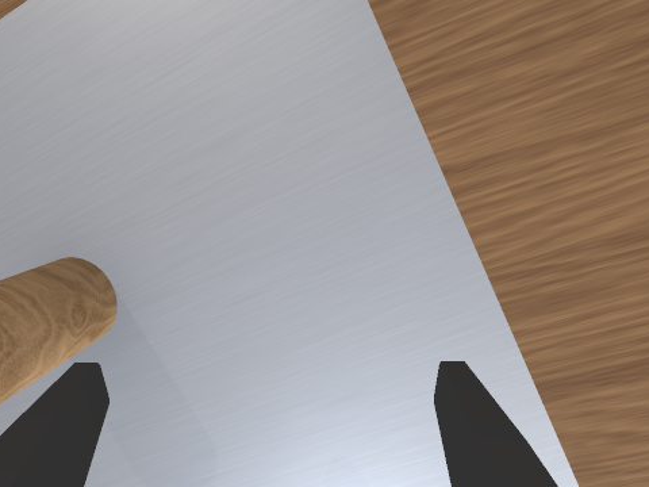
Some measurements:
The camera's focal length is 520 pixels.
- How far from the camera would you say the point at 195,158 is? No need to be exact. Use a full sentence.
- From where the picture was taken, the point at 195,158 is about 206 millimeters away.
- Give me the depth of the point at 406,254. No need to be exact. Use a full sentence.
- Judging by eye, the point at 406,254 is 201 millimeters from the camera.
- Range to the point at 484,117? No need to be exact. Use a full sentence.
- From the viewpoint of this photo, the point at 484,117 is 187 millimeters away.
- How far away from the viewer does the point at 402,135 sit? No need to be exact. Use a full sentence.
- The estimated depth of the point at 402,135 from the camera is 192 millimeters.
